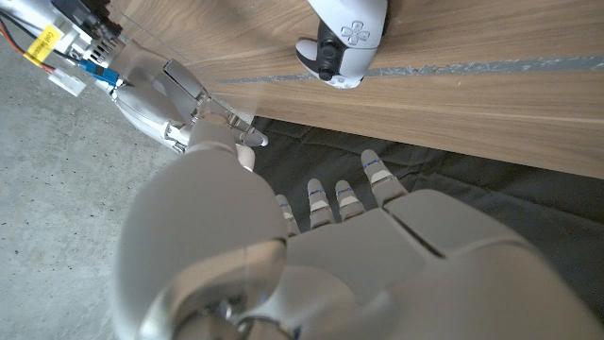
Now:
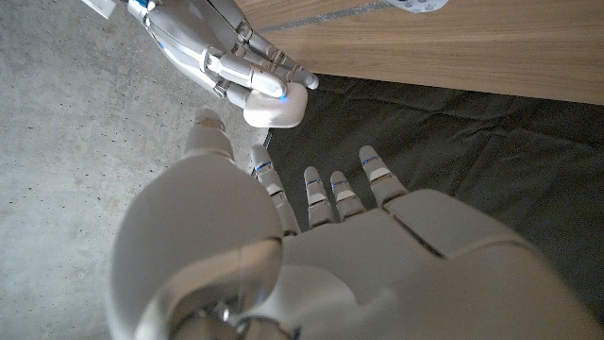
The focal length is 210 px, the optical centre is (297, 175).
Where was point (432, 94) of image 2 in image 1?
[370, 143]
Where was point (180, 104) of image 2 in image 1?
[134, 144]
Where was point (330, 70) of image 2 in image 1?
[286, 117]
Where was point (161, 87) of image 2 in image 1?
[113, 127]
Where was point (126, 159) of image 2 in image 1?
[61, 203]
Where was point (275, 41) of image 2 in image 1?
[234, 90]
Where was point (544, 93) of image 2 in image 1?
[446, 147]
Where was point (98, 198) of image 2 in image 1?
[16, 251]
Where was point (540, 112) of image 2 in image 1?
[447, 161]
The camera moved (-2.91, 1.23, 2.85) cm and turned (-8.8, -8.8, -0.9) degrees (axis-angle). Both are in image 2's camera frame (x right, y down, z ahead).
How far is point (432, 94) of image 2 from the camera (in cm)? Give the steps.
Same point in image 1: (370, 143)
Lens distortion: small, but non-square pixels can throw off triangulation
Depth by eye ≈ 49.6 cm
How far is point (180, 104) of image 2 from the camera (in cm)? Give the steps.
Same point in image 1: (134, 144)
Lens distortion: small
With the camera's turn undone = (134, 144) rotated by (8.8, 8.8, 0.9) degrees = (177, 113)
Disparity in y = 113 - 104 = 9 px, too small to triangulate
Depth by eye ≈ 75.0 cm
